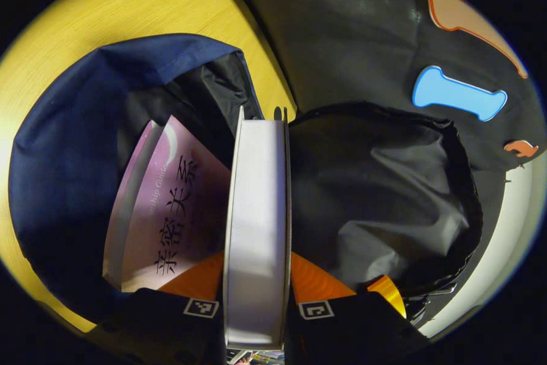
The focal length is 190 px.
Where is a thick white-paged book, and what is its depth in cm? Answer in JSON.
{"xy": [255, 283], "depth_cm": 9.3}
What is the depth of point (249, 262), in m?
0.101
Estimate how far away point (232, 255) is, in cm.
10.4
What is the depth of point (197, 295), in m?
0.074
